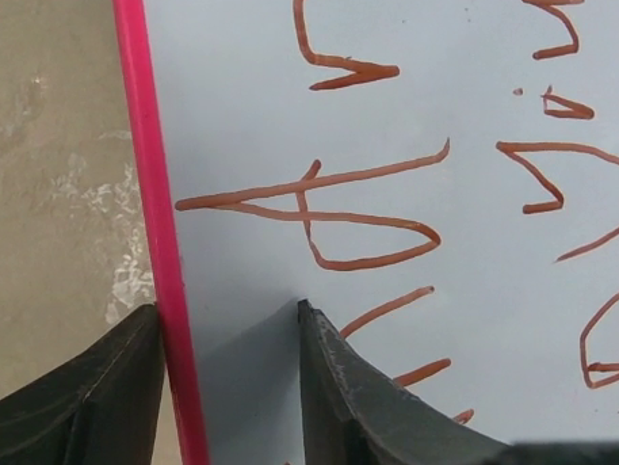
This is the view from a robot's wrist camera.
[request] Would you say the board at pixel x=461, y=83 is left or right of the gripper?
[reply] Right.
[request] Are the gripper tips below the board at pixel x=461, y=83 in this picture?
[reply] Yes.
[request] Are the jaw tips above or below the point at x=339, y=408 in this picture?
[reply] Above.
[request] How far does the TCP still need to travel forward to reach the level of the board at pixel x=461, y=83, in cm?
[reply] 6.5 centimeters.
